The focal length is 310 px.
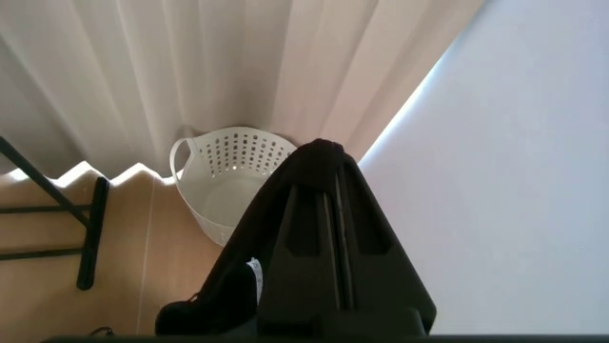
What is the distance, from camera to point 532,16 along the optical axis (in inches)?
23.75

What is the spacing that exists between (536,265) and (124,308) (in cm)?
116.3

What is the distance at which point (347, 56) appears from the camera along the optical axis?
2.651 feet

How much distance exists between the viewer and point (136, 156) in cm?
121.0

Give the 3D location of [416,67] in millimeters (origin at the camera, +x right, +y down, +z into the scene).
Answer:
(310, -288, 852)

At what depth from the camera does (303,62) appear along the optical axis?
81.9 cm

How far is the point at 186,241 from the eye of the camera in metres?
1.175

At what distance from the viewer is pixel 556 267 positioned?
55.7cm

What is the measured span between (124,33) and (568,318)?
1015mm

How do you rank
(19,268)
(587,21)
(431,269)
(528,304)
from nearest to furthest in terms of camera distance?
(587,21)
(528,304)
(431,269)
(19,268)

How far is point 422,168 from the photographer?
36.02 inches

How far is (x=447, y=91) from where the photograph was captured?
82.0 centimetres

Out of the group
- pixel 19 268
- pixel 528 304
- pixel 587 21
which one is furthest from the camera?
pixel 19 268

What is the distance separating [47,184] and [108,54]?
1.248 feet

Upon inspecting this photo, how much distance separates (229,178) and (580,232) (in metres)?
1.088

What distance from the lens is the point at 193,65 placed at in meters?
0.792

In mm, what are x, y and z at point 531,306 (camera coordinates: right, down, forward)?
(443, 261, 599)

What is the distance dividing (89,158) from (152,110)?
0.358m

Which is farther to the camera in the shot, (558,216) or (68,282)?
(68,282)

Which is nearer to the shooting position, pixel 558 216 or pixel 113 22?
pixel 558 216

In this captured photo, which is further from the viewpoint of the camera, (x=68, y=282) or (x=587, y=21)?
(x=68, y=282)

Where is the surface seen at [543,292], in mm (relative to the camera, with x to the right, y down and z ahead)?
(450, 225, 577)

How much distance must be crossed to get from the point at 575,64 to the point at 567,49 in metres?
0.033
